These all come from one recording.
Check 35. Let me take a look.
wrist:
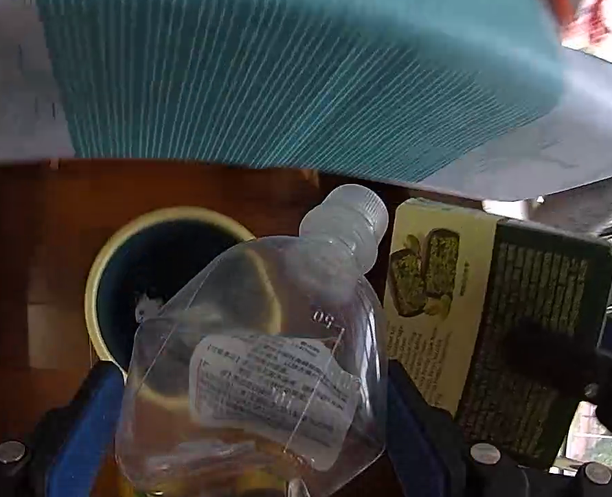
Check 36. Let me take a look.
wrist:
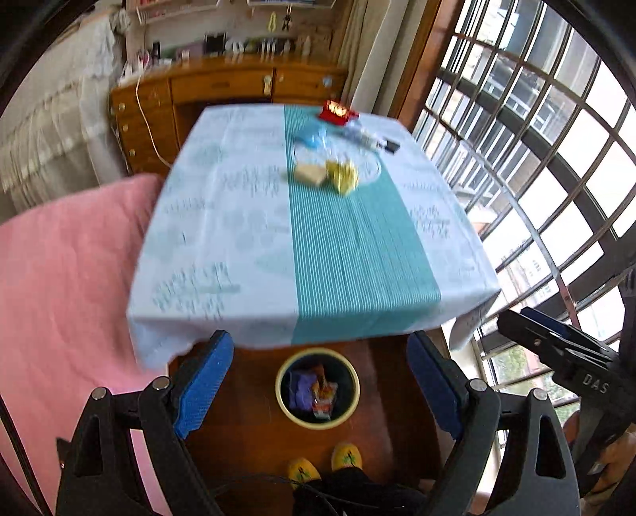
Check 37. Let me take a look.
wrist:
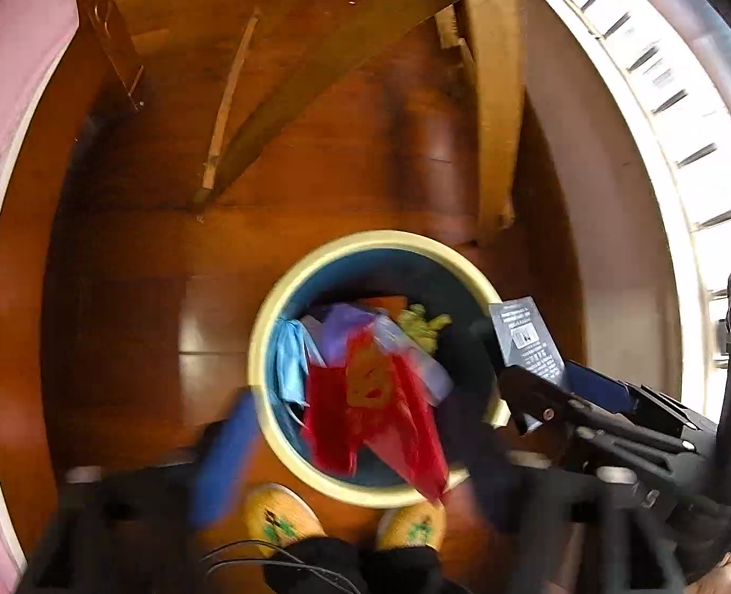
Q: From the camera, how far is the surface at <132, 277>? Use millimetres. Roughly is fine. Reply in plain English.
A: 438 mm from the camera.
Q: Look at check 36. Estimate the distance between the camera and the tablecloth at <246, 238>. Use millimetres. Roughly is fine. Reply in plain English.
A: It's roughly 350 mm from the lens.
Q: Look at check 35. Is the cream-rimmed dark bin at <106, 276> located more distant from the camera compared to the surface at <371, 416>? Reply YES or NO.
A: YES
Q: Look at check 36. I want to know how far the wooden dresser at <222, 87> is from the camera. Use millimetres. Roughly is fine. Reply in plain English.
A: About 824 mm.
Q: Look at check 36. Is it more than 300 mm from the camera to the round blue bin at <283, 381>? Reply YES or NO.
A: YES
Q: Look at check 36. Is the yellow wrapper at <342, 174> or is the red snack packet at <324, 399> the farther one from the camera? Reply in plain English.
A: The red snack packet is farther.
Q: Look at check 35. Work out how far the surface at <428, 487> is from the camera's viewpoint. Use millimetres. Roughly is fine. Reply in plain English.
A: The surface at <428, 487> sits about 71 mm away.
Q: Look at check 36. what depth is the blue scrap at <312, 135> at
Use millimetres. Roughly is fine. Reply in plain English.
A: Looks like 488 mm.
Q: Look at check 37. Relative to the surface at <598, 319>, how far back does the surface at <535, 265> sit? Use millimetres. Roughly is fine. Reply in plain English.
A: The surface at <535, 265> sits 102 mm further back.
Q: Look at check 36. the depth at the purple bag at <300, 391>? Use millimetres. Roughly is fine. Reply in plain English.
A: About 704 mm from the camera.
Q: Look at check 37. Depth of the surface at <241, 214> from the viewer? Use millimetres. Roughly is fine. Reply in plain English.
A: The camera is 492 mm from the surface at <241, 214>.
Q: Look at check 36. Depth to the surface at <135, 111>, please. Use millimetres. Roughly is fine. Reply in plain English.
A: It's roughly 746 mm from the lens.
